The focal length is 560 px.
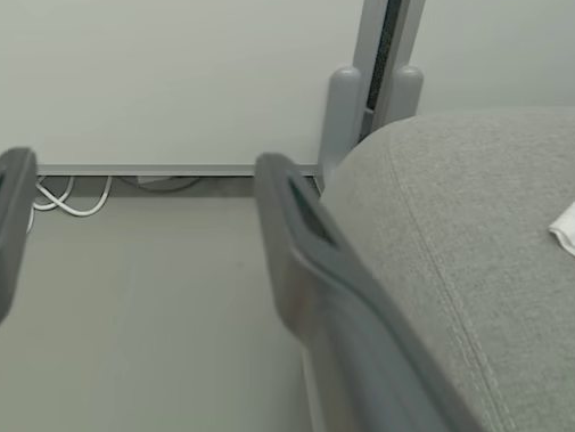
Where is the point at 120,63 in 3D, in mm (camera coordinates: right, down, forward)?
(-217, -199, 695)

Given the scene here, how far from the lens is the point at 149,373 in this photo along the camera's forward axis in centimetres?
65.6

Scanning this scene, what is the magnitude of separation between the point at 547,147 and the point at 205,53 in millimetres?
424

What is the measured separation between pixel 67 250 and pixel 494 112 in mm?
570

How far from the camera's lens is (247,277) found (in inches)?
30.95

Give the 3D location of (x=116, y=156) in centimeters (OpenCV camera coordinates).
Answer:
(-25.1, -8.4, 79.6)

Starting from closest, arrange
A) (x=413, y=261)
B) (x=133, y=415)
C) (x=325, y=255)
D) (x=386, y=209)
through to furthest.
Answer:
(x=325, y=255), (x=413, y=261), (x=386, y=209), (x=133, y=415)

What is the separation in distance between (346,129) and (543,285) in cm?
51.0

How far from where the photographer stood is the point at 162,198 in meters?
0.883

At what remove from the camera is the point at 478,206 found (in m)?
0.386

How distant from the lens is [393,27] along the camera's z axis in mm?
746

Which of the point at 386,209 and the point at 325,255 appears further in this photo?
the point at 386,209

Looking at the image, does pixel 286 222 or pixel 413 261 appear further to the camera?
pixel 413 261

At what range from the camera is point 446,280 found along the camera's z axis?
1.155 feet

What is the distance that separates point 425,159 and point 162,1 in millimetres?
394

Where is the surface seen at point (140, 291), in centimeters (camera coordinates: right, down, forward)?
(-19.5, 10.2, 74.1)

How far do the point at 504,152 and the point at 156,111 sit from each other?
47.1 cm

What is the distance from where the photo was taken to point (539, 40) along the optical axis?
2.533 feet

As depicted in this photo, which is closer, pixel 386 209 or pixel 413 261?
pixel 413 261

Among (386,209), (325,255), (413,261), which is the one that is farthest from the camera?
(386,209)

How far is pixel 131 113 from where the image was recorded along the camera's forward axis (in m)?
0.749

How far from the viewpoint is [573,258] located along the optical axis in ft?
1.133

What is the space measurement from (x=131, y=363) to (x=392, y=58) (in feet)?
1.665
